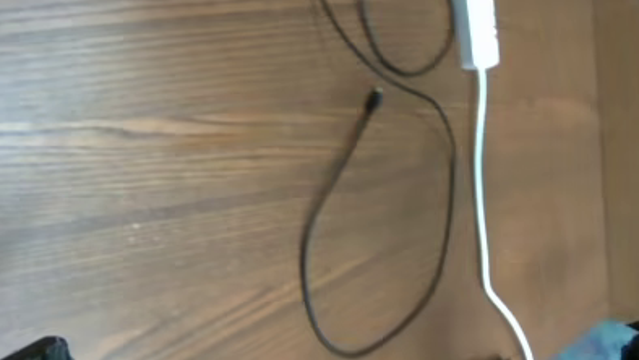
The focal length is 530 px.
Input: Estimate the distance from the camera to the white socket at (x=472, y=0). A rough figure will do. Reply in plain English.
Output: Looks like 26 inches.
Input: Figure out the depth difference between pixel (x=608, y=47) and the closer pixel (x=469, y=226)
A rough figure will do. Reply in plain English.
Output: About 10 inches.
Input: Is pixel (x=503, y=96) nearer to the point the photo was taken from than pixel (x=203, y=119)?
Output: nope
Input: Which is closer to where the photo was taken from, pixel (x=596, y=4) or pixel (x=218, y=318)? Reply in plain English.
Output: Looks like pixel (x=218, y=318).
Input: Can you estimate how far the white socket at (x=472, y=0) is from pixel (x=608, y=47)? A rough figure will do. Reply in plain English.
Output: Best guess: 18 inches.
Input: Pixel (x=203, y=119) and pixel (x=469, y=226): distance? A rough figure will do. Reply in plain English.
Output: Roughly 16 inches.
Input: Range to pixel (x=52, y=18)? A rough figure will do. Reply in plain English.
Output: Somewhere near 15 inches.
